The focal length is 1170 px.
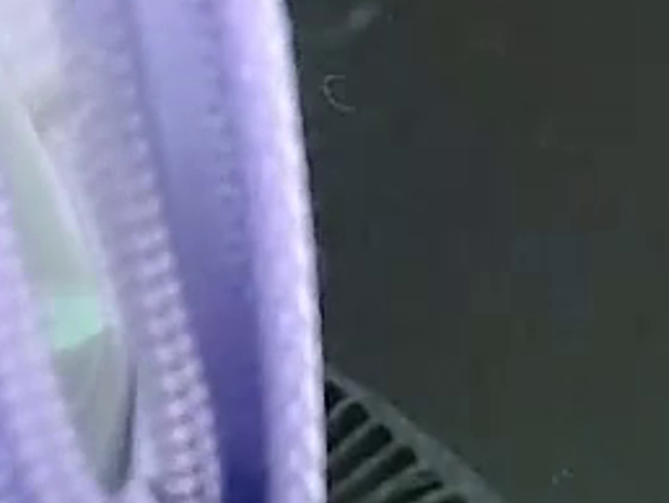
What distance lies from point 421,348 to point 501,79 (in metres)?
0.08

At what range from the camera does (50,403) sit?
8.9 centimetres

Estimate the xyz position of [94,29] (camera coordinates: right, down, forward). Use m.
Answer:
(-0.018, -0.017, 0.088)

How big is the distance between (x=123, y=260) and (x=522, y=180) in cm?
26.3

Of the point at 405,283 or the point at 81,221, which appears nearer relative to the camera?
the point at 81,221

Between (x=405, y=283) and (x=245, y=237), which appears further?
(x=405, y=283)

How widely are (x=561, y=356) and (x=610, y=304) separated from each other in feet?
0.08

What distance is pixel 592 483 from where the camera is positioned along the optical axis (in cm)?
36.9

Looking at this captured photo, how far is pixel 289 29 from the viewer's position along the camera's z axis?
29.5 cm

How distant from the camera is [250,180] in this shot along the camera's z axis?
87 mm

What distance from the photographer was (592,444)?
368 mm

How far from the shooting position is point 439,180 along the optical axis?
1.074ft

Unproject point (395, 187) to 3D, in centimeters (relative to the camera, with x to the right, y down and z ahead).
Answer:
(1.6, -1.7, 31.8)

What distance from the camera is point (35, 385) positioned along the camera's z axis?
88 mm

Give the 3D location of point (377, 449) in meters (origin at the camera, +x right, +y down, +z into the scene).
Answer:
(0.004, 0.018, 0.107)

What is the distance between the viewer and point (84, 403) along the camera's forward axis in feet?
0.31

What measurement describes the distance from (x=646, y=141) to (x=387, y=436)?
288 millimetres

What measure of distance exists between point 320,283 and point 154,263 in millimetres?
212

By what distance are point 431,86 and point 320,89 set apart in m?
0.04

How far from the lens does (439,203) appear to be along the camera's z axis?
328mm
